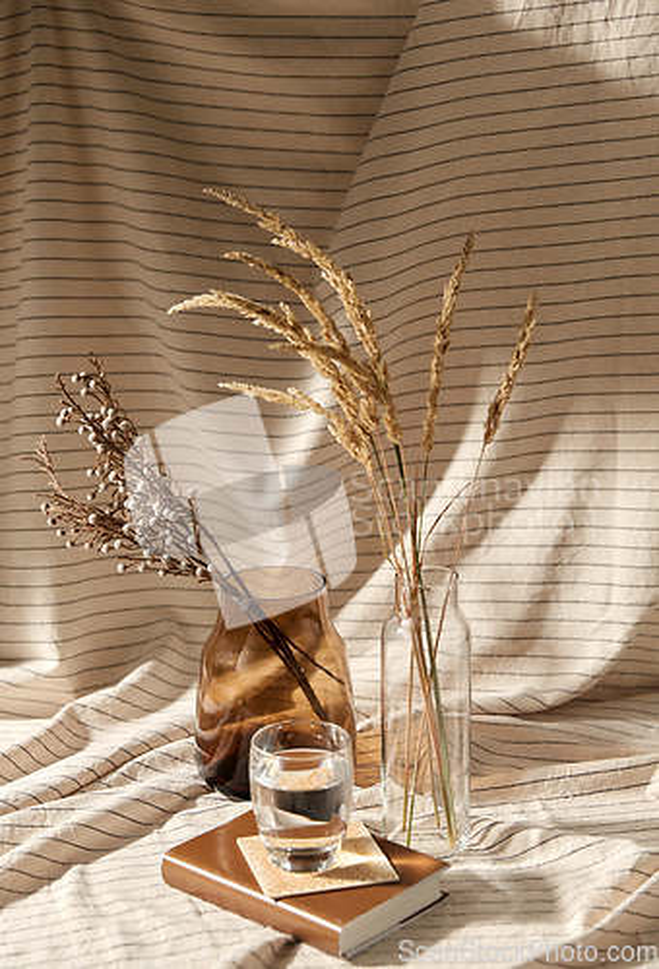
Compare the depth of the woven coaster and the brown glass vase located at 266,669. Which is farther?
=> the brown glass vase
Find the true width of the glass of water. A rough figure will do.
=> approximately 6 centimeters
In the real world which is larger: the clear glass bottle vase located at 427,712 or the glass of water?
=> the clear glass bottle vase
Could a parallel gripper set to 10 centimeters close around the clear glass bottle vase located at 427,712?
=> yes
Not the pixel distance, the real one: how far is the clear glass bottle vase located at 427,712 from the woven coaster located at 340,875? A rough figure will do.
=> approximately 12 centimeters
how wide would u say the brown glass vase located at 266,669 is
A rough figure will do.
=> approximately 12 centimeters
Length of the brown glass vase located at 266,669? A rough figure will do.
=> approximately 17 centimeters
